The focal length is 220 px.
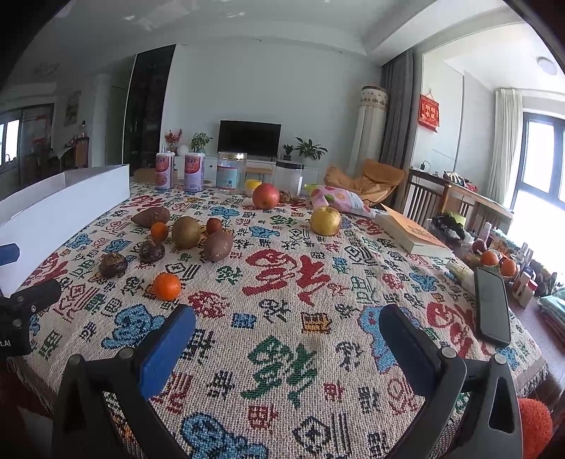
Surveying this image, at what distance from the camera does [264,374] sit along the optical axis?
6.15 inches

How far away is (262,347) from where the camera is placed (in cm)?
18.1

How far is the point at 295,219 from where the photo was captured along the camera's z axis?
508 mm

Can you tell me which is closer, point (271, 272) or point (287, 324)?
point (287, 324)

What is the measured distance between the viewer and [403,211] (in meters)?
2.25

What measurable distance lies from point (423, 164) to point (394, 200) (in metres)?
0.59

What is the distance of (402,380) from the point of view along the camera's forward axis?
0.15m

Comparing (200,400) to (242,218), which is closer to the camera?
(200,400)

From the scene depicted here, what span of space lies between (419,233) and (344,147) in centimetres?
277.2

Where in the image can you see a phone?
[492, 305]

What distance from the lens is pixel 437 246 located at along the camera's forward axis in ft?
1.39

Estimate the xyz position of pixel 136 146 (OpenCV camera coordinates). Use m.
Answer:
(-2.399, -1.552, 2.631)

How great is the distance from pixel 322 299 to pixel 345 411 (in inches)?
5.65

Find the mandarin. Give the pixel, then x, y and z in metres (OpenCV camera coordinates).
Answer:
[167, 286], at (-0.127, 0.046, 0.205)

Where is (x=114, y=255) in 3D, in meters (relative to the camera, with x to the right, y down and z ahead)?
(-0.221, 0.016, 0.216)

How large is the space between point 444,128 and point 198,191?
286.7 centimetres

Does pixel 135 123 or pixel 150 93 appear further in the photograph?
pixel 135 123

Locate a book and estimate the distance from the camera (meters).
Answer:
(411, 234), 0.443 meters

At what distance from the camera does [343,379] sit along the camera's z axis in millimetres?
157

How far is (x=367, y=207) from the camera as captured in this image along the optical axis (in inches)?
24.42
